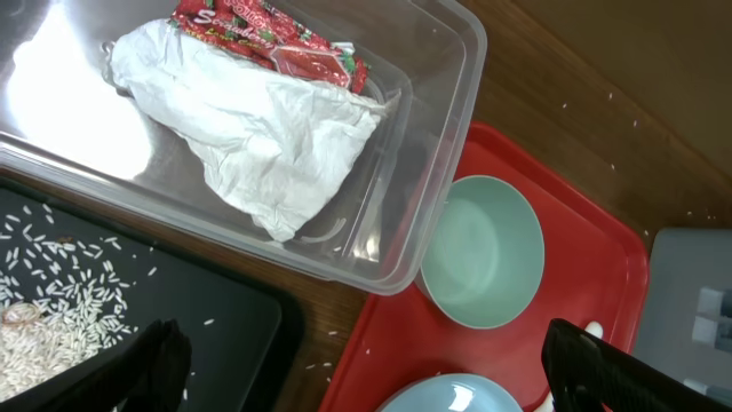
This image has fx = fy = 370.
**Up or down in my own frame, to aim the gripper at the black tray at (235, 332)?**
Down.

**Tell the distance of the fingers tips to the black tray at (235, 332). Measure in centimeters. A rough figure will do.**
20 centimeters.

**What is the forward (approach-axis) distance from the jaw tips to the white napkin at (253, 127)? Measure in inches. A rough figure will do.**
7 inches.

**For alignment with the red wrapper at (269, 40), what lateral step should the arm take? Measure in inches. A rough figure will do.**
Left by 3 inches.

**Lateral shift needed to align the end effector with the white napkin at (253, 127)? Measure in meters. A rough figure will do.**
Left by 0.08 meters.

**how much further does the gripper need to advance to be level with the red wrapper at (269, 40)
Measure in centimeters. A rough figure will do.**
22 centimeters.

